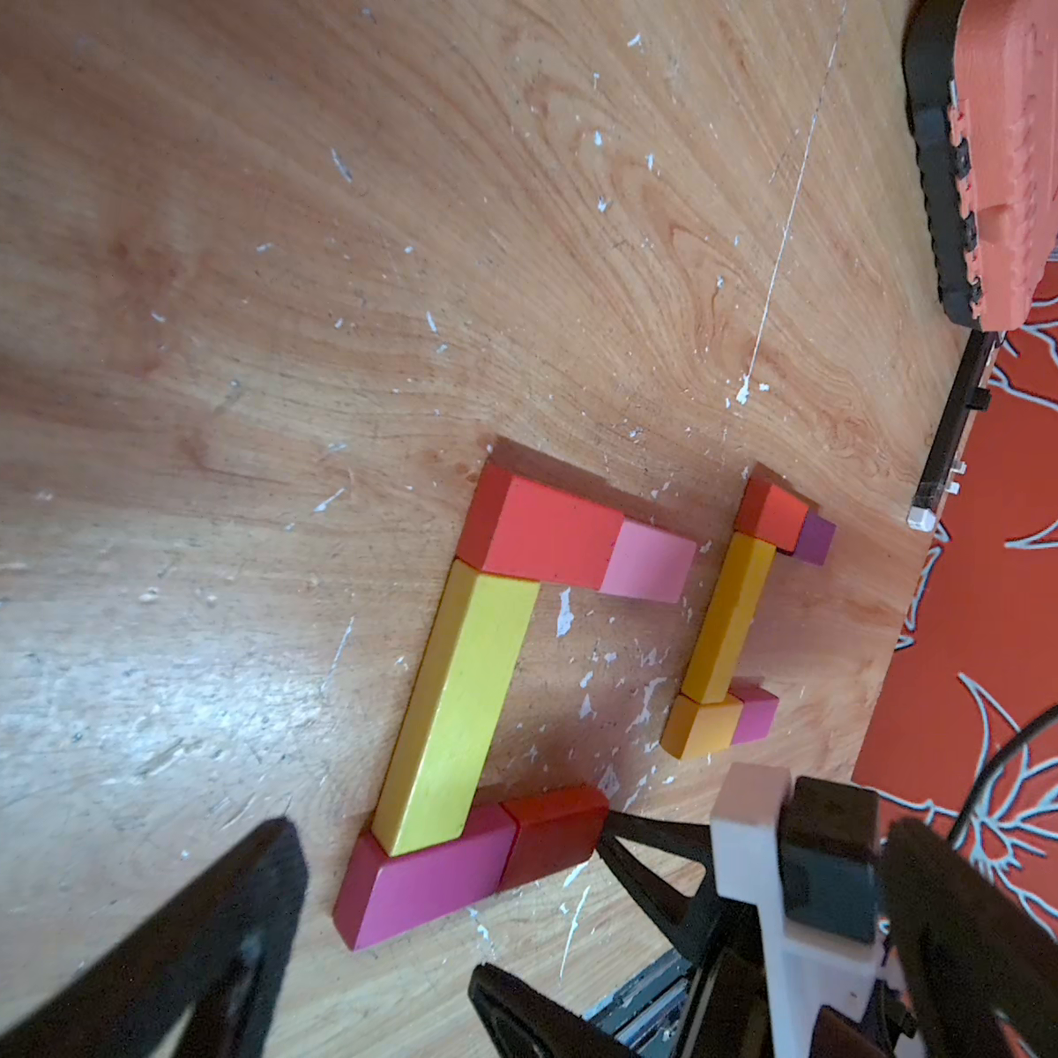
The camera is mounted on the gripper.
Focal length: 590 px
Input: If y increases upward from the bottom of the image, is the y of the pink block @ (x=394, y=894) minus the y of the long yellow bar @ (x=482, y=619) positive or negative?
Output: Negative.
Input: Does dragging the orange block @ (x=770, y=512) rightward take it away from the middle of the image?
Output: Yes.
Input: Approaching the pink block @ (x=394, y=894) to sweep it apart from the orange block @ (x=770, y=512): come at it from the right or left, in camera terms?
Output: Right.
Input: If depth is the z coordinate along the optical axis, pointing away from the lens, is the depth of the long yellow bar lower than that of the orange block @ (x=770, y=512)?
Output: Yes.
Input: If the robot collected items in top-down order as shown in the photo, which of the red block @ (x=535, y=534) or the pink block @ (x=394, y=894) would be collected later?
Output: The pink block.
